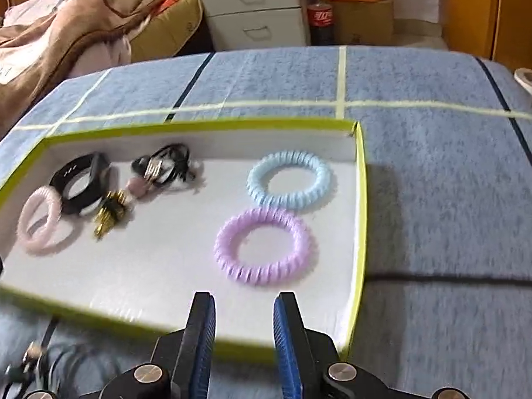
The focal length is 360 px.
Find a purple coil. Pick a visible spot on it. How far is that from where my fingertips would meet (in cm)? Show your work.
Where the fingertips would meet: at (244, 313), depth ≈ 12.9 cm
Purple coil: at (290, 266), depth ≈ 18.7 cm
Ahead = object depth − fingertip depth = 18.7 − 12.9 = 5.8 cm
Right of the fingertips ≈ 2.5 cm
Down from the fingertips ≈ -0.9 cm
Straight-line distance = √(ahead² + right² + down²) = √(5.8² + 2.5² + (-0.9)²) = 6.4 cm
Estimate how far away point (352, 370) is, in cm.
7.7
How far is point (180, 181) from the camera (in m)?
0.257
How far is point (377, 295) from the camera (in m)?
0.171
